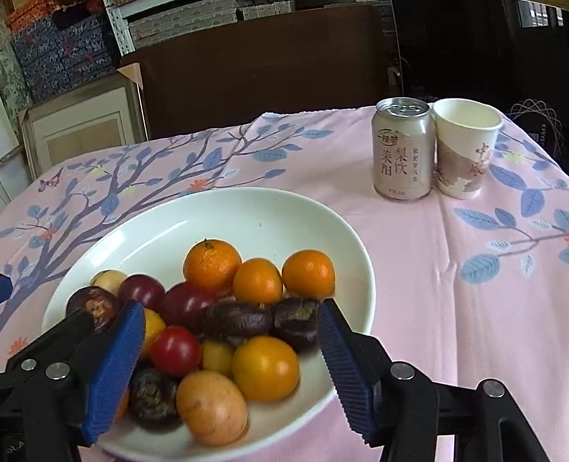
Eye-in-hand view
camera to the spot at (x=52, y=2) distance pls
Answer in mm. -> 945 millimeters.
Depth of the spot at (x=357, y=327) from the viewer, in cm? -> 19.3 centimeters.
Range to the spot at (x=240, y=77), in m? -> 1.007 meters.
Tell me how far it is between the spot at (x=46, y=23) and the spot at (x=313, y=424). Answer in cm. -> 160.2 centimeters.
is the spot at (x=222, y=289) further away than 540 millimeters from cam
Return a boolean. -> False
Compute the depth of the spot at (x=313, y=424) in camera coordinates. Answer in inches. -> 7.0 inches.
